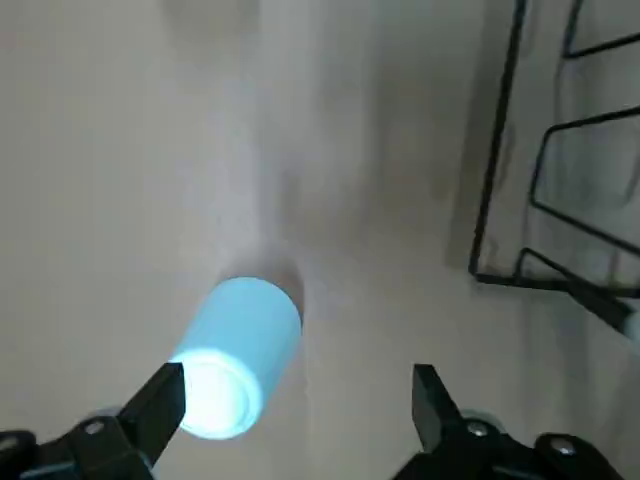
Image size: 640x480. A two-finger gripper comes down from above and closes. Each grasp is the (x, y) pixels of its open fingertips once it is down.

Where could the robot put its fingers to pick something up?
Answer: [[170, 319], [295, 388]]

